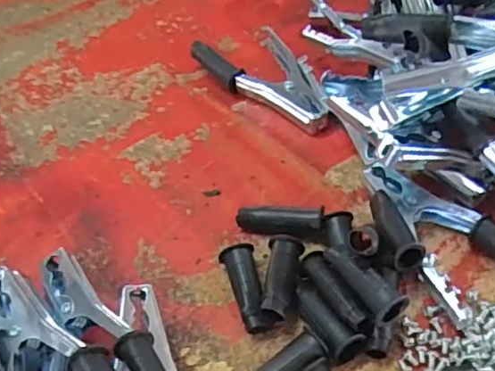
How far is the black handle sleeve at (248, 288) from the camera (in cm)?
39.8
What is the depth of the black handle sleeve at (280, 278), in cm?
39.8
